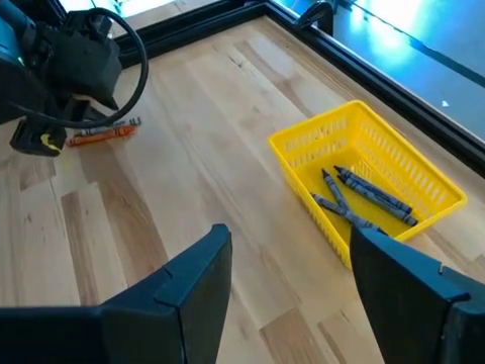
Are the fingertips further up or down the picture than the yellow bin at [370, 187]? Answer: down
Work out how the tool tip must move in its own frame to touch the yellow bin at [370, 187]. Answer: 97 mm to the right, then 68 mm down, then 218 mm forward
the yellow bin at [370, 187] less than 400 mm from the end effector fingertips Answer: yes
